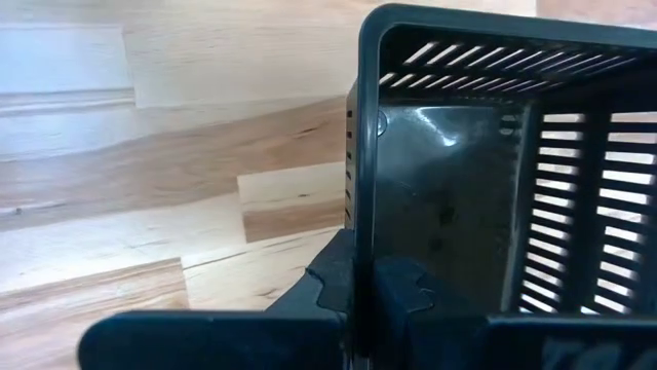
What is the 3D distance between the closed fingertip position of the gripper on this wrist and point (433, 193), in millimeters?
93

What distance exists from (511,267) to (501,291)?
16 millimetres

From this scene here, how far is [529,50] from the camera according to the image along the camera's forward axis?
4.26 inches

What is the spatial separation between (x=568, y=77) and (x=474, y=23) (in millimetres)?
86

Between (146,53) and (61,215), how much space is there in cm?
10.2

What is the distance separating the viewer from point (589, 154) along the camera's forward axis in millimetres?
176

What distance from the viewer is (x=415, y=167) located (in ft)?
0.600

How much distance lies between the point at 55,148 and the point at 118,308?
0.330 feet

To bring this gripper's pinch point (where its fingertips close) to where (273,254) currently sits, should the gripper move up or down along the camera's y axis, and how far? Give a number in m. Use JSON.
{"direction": "down", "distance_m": 0.027}

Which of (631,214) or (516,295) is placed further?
(516,295)

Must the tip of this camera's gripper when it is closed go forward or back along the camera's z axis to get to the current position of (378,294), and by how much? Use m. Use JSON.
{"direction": "back", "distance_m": 0.031}

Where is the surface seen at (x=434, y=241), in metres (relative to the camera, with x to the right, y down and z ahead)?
(0.060, 0.031, 0.193)

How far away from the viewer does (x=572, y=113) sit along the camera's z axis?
0.588 ft

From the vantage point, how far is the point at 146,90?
0.187 metres

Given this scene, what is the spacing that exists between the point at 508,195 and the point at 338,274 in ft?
0.542

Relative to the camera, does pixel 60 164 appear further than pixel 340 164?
No

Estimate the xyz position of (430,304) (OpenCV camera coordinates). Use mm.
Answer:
(18, 21, 61)

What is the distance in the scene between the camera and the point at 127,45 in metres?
0.180

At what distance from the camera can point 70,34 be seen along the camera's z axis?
0.171 m

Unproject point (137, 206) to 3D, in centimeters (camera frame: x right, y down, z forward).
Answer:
(-11.5, 1.1, 19.6)

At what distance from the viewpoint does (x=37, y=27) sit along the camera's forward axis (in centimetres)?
16.6

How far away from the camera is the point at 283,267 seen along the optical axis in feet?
0.766

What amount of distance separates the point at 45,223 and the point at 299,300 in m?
0.194

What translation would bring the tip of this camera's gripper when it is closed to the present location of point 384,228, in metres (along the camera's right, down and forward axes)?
(0.019, 0.003, 0.074)
